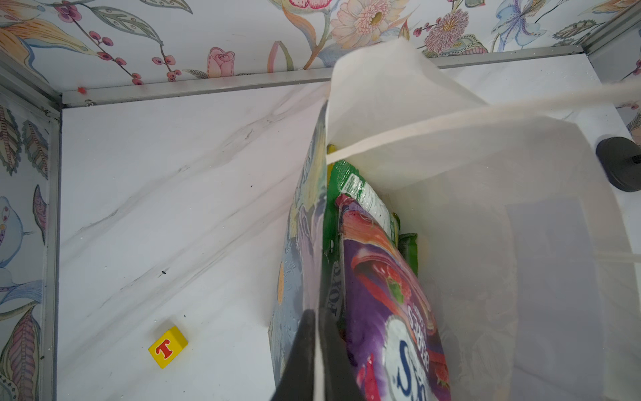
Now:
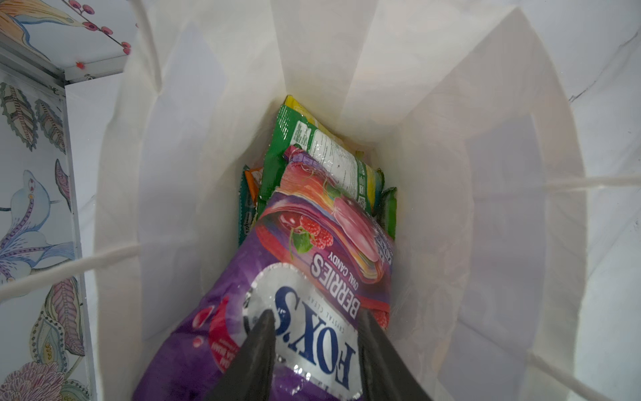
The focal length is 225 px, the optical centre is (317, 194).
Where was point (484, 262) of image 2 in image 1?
[534, 314]
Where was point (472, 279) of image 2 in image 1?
[521, 329]
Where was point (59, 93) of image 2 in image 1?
[51, 115]
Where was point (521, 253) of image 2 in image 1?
[575, 308]
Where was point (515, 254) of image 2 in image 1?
[568, 309]
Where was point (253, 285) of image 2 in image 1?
moved
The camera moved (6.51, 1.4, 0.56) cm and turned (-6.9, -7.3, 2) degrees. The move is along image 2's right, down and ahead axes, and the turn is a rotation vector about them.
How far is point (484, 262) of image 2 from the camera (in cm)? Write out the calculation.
Match in image 1: (534, 314)
Lens distortion: small, but non-square pixels can throw off triangulation
Depth by eye ~ 12.8 cm
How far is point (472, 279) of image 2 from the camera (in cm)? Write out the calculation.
Match in image 1: (521, 329)
Lens distortion: small, but non-square pixels can throw off triangulation
Depth by eye ~ 13.4 cm
